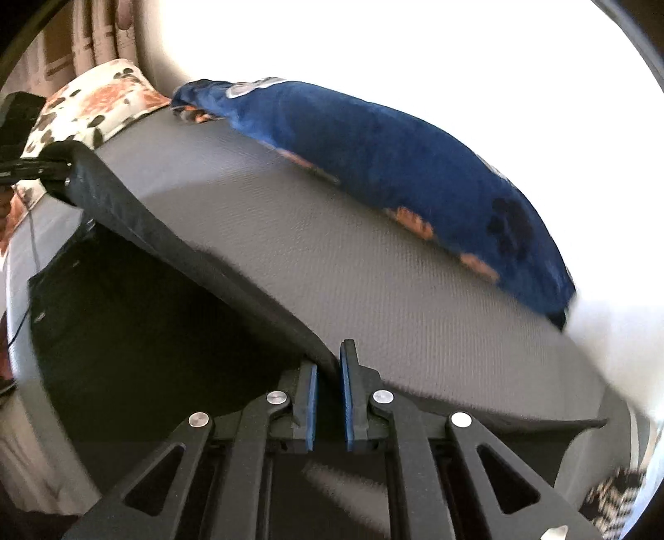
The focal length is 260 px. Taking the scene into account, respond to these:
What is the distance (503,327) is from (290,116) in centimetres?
38.1

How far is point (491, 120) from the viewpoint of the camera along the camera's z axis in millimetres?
207

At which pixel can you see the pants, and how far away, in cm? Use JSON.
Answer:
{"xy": [145, 233], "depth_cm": 14.0}

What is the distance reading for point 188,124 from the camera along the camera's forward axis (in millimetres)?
401

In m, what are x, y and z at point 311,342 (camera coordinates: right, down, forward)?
(-0.009, 0.029, 0.115)

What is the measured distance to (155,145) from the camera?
0.364 metres

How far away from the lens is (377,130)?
0.824 feet

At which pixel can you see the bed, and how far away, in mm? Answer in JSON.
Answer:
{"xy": [332, 249], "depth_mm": 283}

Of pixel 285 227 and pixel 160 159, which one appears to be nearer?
pixel 285 227

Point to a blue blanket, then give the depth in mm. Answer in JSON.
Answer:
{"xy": [394, 158], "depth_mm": 255}

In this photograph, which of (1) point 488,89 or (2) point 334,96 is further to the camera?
(2) point 334,96

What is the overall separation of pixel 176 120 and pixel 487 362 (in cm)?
71.3

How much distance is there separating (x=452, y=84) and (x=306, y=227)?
25.3cm

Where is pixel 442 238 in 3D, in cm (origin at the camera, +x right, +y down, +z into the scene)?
(13.2, -5.0, 27.9)

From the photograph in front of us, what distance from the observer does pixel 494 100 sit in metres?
0.187

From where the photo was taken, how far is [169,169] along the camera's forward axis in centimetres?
33.0

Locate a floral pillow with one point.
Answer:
(96, 100)

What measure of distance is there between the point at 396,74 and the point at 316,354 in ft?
1.082

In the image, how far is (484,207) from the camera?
0.234 meters

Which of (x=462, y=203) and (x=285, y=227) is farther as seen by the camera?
(x=285, y=227)

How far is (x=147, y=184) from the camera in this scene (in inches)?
12.26
